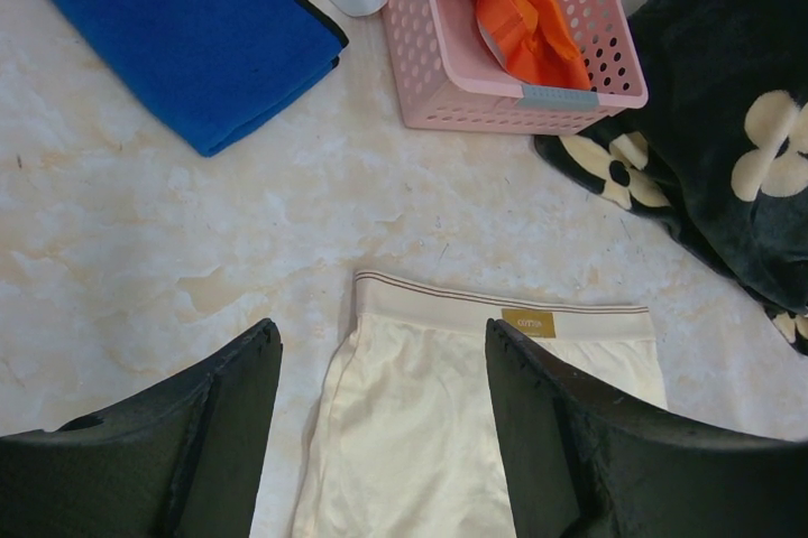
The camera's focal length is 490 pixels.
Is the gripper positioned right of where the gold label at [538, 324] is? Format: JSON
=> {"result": false}
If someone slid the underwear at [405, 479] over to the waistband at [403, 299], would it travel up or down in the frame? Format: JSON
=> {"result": "up"}
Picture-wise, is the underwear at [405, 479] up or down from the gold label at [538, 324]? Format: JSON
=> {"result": "down"}
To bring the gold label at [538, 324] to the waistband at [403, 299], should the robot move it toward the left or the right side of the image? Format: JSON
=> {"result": "left"}
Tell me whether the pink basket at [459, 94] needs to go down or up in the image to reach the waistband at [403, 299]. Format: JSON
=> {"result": "down"}
